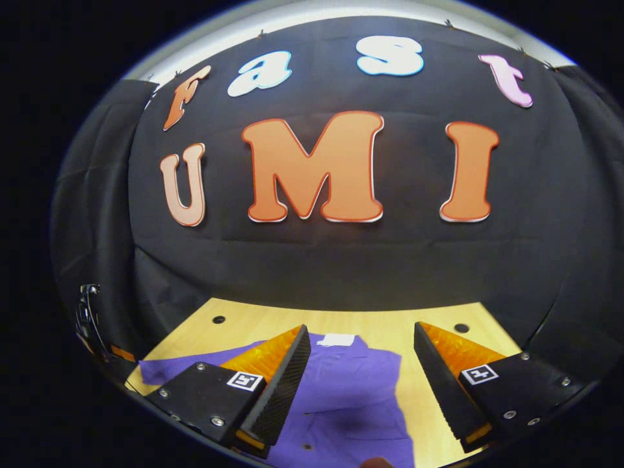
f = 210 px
Tell me how far into the scene the surface at column 391, row 171 sits, measured from the camera. Give it in inches. A rough figure will do.
about 18 inches
Now determine: the surface at column 436, row 173 or the white tag at column 335, row 339, which is farther from the camera?
the white tag at column 335, row 339
please estimate depth for the surface at column 472, row 189
Give it in inches. A rough figure will do.
about 16 inches
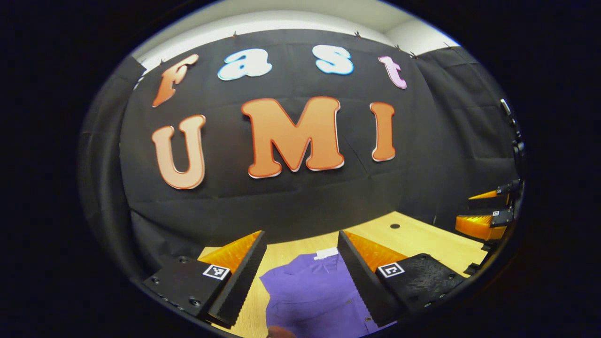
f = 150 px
Tell me how far into the scene the surface at column 287, row 80 sits, measured from the camera. Give it in inches. A rough figure will do.
about 20 inches
Now determine: the surface at column 249, row 259 or the surface at column 208, row 154, which is farther from the camera?
the surface at column 208, row 154
please estimate depth for the surface at column 329, row 93
Give it in inches. A rough figure will do.
about 21 inches
